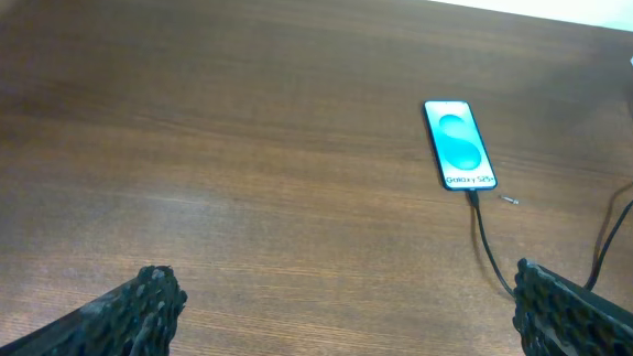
**Find the left/right offset of the phone relative to the tips of the gripper.**
15.4 cm right

**please estimate depth for the phone**
51.4 cm

